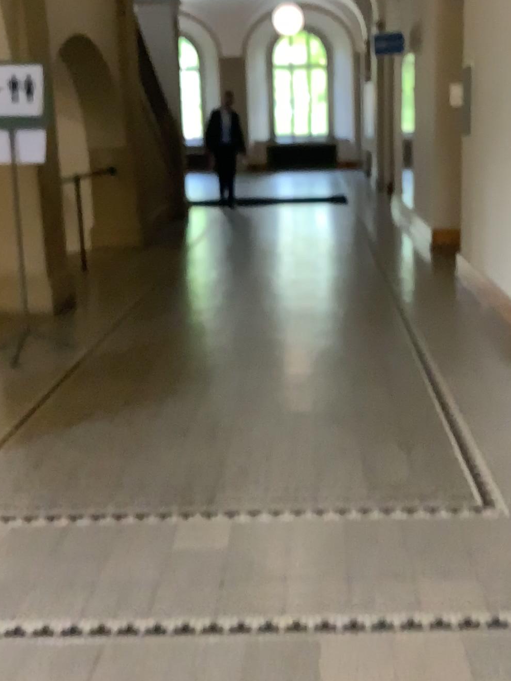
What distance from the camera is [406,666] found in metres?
2.34

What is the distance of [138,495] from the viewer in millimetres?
3468

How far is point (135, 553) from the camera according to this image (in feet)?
9.86

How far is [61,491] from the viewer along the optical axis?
3536 mm

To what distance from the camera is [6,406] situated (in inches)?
181

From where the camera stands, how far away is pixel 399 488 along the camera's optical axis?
3458mm

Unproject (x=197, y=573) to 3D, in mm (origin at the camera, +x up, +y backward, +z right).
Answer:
(-761, -2858, -189)

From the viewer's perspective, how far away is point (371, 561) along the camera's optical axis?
289cm

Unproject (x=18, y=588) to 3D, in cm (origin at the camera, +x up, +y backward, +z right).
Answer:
(-79, -282, -75)

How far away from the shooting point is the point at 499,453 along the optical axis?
3782 mm

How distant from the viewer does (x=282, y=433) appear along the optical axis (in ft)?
13.4
